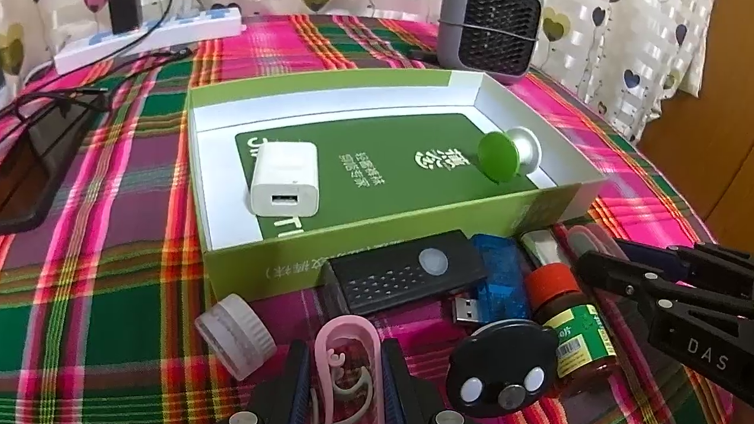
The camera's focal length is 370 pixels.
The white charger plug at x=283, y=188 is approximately 3 cm in width.
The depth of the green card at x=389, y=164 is 22 cm.
